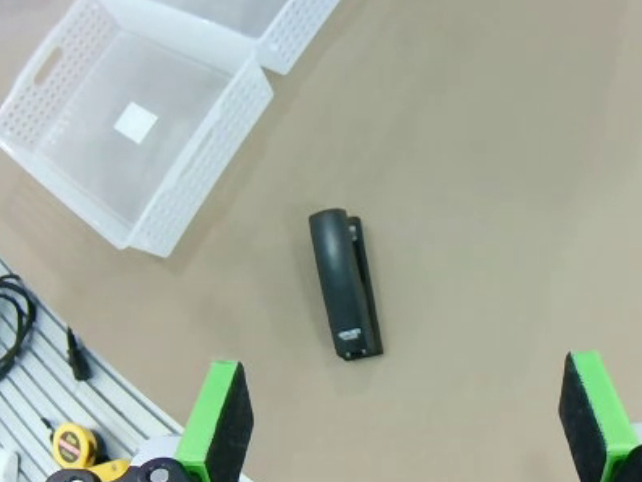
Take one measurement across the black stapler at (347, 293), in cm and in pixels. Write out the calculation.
Physical size ≈ 11.6 cm
Edges: (332, 210), (359, 358)
Apparent size = √((359 − 332)² + (358 − 210)²) = 150 px
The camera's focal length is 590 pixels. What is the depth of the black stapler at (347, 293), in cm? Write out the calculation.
Distance = focal length × physical size / apparent size = 590 × 11.6 / 150 = 45.6 cm
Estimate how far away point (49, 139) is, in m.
0.620
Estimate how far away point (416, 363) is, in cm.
45.0
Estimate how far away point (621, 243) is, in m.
0.448
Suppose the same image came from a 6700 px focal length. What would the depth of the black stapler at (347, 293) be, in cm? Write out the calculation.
Distance = focal length × physical size / apparent size = 6700 × 11.6 / 150 = 518.1 cm
